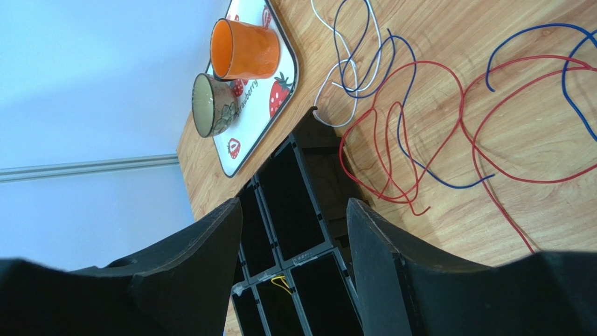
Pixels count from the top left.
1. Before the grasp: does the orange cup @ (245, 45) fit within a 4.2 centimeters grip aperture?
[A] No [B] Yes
A
